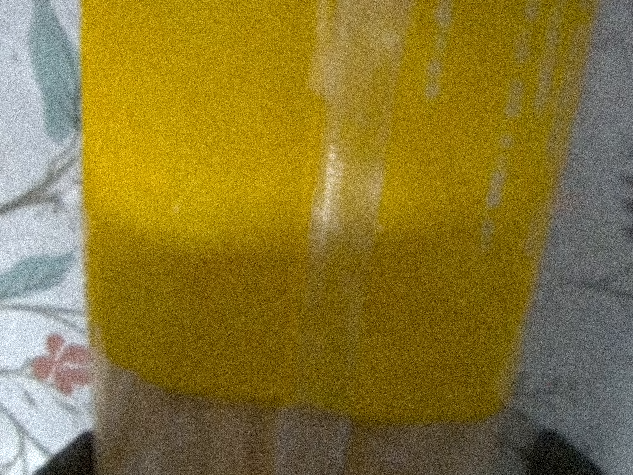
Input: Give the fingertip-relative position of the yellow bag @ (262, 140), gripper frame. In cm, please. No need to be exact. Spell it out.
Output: Left: one centimetre, then up: seven centimetres, then back: zero centimetres.
